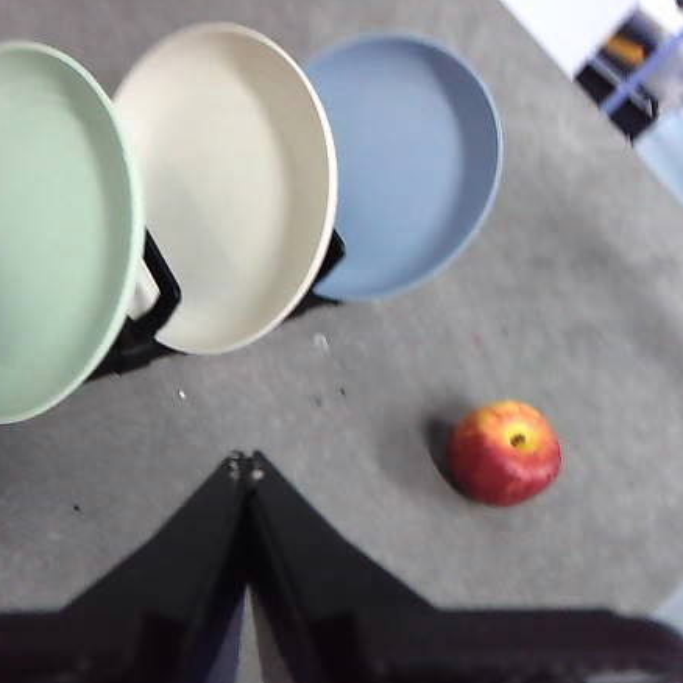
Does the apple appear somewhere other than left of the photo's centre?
Yes

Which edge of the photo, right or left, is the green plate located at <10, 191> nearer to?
Left

